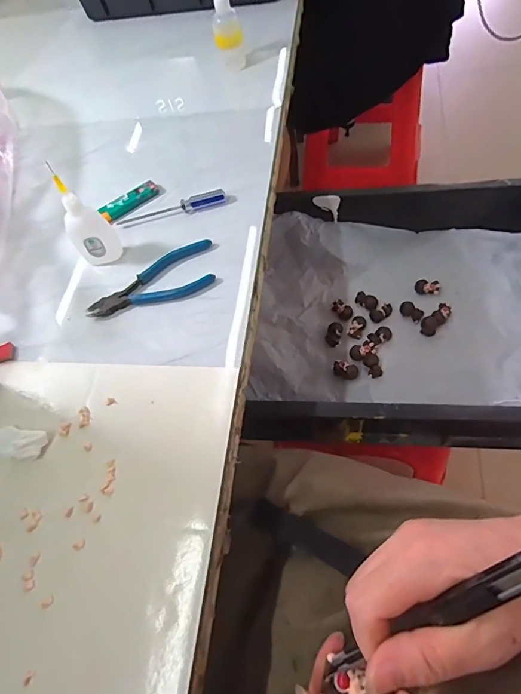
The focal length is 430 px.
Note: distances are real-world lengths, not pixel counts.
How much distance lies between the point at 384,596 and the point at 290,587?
18.1 cm

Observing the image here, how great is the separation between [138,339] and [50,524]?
17.0cm

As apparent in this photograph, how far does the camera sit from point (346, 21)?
1237mm

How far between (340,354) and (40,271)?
0.455 meters

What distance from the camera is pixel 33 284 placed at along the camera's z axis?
479mm

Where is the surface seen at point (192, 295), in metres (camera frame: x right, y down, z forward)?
(-0.068, -0.051, 0.428)

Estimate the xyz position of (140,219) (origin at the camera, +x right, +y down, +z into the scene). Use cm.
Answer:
(-13.8, -14.6, 49.6)

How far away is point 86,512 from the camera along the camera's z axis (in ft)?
1.083

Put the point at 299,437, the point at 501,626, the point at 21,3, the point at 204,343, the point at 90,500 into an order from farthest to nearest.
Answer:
the point at 21,3
the point at 299,437
the point at 204,343
the point at 90,500
the point at 501,626

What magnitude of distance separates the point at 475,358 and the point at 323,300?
0.263 m

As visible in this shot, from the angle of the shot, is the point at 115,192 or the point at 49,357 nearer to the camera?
the point at 49,357

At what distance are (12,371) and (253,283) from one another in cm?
24.4

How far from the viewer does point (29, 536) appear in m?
0.327

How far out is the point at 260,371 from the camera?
711 mm

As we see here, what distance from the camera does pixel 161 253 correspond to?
18.19 inches

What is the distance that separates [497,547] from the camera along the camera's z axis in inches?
8.72

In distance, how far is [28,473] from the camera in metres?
0.353

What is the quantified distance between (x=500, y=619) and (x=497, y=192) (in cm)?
73.0

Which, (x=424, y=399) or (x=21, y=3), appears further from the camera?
(x=21, y=3)

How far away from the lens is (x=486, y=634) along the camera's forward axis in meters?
0.205

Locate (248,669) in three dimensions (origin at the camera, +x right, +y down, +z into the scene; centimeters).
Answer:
(-1.1, 28.2, 37.8)

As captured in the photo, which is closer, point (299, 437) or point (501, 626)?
point (501, 626)

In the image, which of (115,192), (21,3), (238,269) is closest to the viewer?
(238,269)
